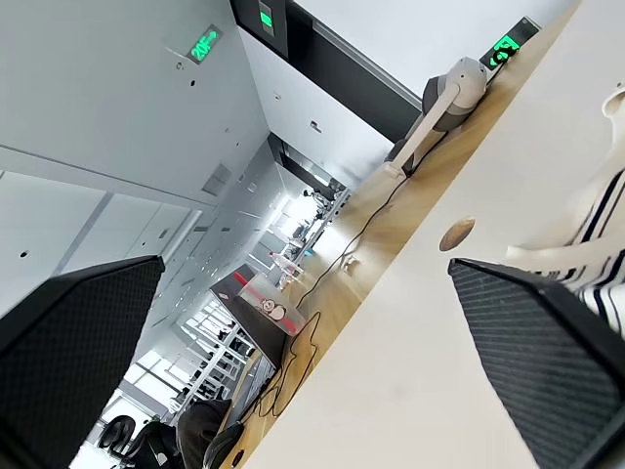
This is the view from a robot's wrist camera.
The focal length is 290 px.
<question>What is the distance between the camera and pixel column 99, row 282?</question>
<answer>6.3cm</answer>
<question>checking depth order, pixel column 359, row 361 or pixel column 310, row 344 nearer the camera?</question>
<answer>pixel column 359, row 361</answer>
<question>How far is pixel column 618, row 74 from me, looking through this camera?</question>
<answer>25.2cm</answer>
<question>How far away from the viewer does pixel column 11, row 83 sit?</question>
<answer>153.0cm</answer>
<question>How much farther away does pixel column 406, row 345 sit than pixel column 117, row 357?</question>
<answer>21.1cm</answer>
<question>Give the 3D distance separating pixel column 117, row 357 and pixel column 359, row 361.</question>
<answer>31.0cm</answer>
